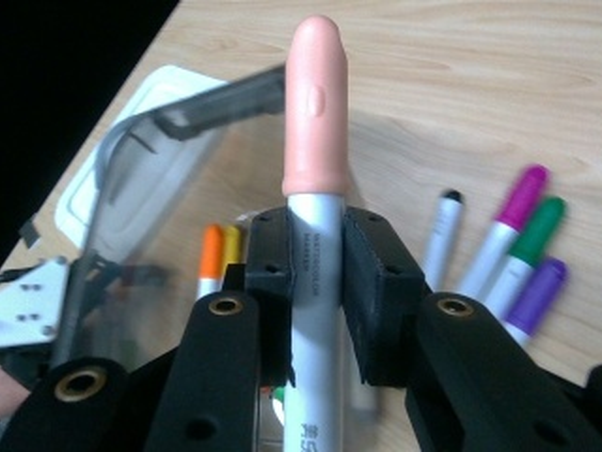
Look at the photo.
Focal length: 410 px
Answer this for the image: the peach-capped marker at pixel (x=315, y=161) closer to the camera than the spot at pixel (x=4, y=332)? Reply YES or NO. Answer: YES
Estimate the extra distance from the camera to the spot at pixel (x=463, y=179) compared with the spot at pixel (x=322, y=136). Answer: about 19.8 cm
Compute the depth of the spot at pixel (x=448, y=49) in camera coordinates. Answer: about 34.7 cm
From the camera, how far is the spot at pixel (x=333, y=78)? Answer: about 10.1 cm
Find the real distance, not the image one, between the peach-capped marker at pixel (x=315, y=161) and the spot at pixel (x=333, y=78). Answer: about 2.1 cm
Find the distance between the spot at pixel (x=6, y=189) and the camera. Answer: about 67.2 cm
Estimate the distance from the camera to the spot at pixel (x=589, y=343). Answer: about 23.3 cm
Estimate, in the real 3D scene, the distance from the spot at pixel (x=4, y=332) to the spot at pixel (x=589, y=343). Answer: about 34.2 cm
